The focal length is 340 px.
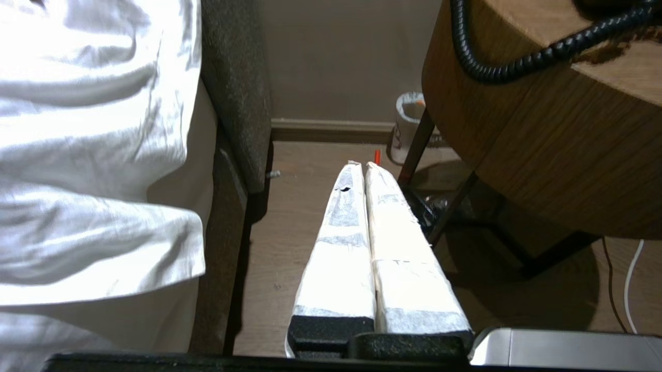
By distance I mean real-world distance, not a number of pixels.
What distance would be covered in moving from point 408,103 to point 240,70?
43.8 centimetres

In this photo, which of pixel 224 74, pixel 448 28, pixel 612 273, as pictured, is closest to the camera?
pixel 448 28

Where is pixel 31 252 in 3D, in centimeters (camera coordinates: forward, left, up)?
(18.5, 16.5, -3.4)

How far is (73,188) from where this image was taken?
0.213 metres

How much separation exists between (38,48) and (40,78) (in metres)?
0.026

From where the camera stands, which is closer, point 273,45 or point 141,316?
point 141,316

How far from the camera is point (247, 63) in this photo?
549 millimetres

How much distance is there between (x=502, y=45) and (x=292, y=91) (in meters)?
0.598

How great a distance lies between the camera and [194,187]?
1.358 feet

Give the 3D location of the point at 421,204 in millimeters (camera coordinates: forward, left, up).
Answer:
(848, -228, -36)

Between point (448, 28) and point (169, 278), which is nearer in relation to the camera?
point (169, 278)

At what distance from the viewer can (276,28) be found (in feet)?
2.224

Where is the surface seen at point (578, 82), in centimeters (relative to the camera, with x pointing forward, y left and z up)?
(24.4, -18.1, 7.9)

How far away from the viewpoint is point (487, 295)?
2.472ft

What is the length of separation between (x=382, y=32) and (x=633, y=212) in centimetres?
54.8

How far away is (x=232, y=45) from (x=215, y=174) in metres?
0.186

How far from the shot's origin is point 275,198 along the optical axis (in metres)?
0.868

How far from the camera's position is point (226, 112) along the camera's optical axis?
0.508 metres

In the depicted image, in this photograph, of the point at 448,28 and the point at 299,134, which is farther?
the point at 299,134

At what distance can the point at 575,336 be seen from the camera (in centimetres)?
45.6

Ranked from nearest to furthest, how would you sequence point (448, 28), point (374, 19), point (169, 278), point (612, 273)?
1. point (169, 278)
2. point (448, 28)
3. point (374, 19)
4. point (612, 273)

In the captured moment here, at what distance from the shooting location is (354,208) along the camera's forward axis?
0.103 m

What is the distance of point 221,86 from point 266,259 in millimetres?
438
